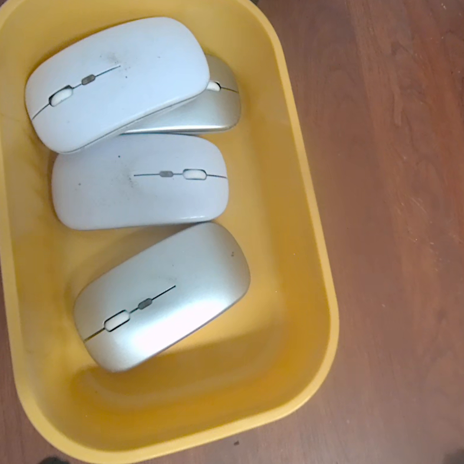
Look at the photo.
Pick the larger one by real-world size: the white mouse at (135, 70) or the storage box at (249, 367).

The storage box

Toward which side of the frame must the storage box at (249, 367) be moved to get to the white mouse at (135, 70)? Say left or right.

Left

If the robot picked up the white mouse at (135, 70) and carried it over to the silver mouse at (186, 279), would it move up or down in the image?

Down

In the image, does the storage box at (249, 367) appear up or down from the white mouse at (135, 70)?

Down

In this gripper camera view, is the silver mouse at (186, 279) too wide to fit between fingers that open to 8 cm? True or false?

False

